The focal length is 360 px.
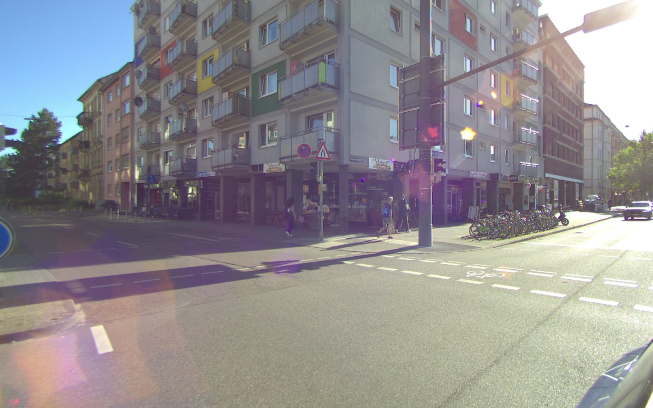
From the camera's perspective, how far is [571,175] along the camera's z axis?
45170mm

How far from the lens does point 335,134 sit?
1586 centimetres

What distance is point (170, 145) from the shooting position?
30.1 meters

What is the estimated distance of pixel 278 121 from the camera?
760 inches

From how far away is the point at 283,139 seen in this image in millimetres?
17802

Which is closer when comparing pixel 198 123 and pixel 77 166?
pixel 198 123

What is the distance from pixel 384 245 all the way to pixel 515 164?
2312cm

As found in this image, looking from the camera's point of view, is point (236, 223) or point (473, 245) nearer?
point (473, 245)

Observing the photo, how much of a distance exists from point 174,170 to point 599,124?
68.1 m

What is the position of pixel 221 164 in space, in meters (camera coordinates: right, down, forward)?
(-7.02, -2.55, 23.86)

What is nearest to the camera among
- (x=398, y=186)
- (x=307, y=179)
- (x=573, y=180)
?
(x=398, y=186)

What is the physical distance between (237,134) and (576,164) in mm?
46789

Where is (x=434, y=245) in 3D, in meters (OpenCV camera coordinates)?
(3.87, 1.42, 12.80)

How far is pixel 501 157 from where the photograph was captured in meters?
28.6

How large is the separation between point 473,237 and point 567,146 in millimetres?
38013

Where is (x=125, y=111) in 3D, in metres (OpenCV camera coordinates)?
(-22.24, -9.89, 39.39)

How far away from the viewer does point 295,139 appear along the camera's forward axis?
55.6 feet

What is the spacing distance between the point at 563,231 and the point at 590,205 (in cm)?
3665

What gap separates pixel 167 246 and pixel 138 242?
6.63ft

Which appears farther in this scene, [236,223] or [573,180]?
[573,180]

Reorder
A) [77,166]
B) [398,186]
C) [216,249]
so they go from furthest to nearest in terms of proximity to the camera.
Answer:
1. [77,166]
2. [398,186]
3. [216,249]

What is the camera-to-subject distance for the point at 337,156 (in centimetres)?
1604

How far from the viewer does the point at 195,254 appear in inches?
424
